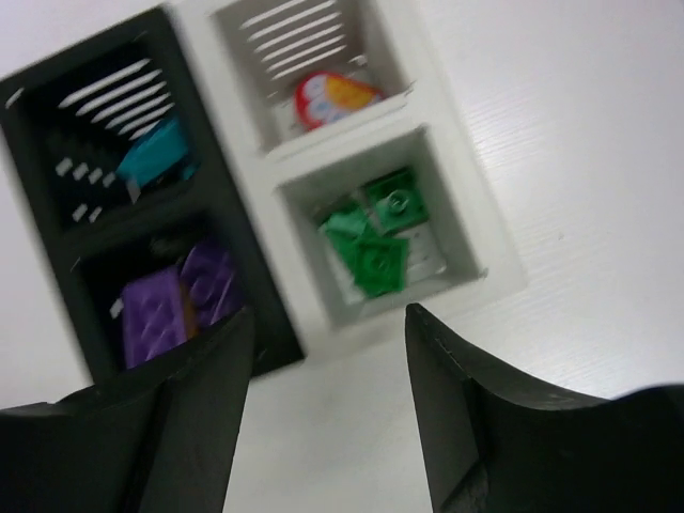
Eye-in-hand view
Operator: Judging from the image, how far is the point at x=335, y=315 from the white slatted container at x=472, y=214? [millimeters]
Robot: approximately 80 millimeters
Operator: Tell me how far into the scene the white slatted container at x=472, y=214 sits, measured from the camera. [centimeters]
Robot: approximately 19 centimeters
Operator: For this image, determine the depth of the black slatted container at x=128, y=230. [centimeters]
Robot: approximately 20 centimeters
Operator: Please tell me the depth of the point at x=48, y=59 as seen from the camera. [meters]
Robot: approximately 0.21 meters
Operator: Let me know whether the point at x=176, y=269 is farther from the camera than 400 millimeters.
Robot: no
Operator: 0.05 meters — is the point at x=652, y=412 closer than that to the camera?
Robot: yes
